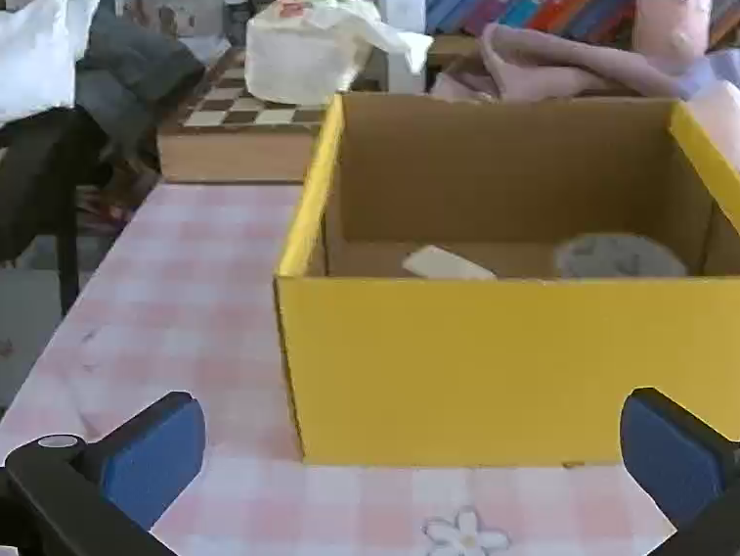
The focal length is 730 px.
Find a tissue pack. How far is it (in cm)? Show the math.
Pixel: (306, 52)
Endpoints: (244, 48), (426, 53)
Span in the image = √((426 − 244)² + (53 − 48)²) = 182 px
True span ≈ 15.6 cm
Depth = focal length × true span / span in the image = 730 × 15.6 / 182 = 62.6 cm
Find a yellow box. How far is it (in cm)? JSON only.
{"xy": [539, 360], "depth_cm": 31.4}
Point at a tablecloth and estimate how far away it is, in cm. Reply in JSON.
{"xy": [179, 301], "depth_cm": 47.1}
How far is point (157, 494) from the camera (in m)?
0.112
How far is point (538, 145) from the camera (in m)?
0.487
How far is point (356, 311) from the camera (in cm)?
30.2
